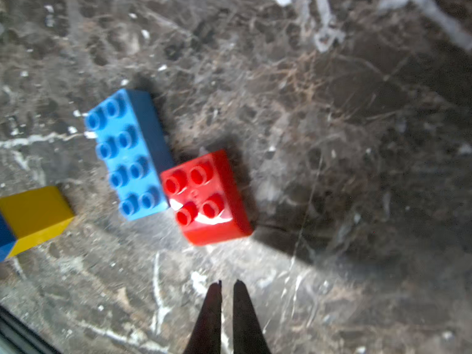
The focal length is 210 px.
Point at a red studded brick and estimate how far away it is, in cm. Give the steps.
Pixel: (206, 196)
Edges: (190, 160), (220, 242)
Size in pixels = sqrt((220 - 190)**2 + (242 - 160)**2) = 87 px
Physical size ~ 4.2 cm
Depth = focal length * physical size / size in pixels = 210 * 4.2 / 87 = 10.1 cm
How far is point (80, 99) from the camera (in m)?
0.146
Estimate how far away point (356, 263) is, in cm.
10.2
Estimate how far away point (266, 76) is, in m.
0.100
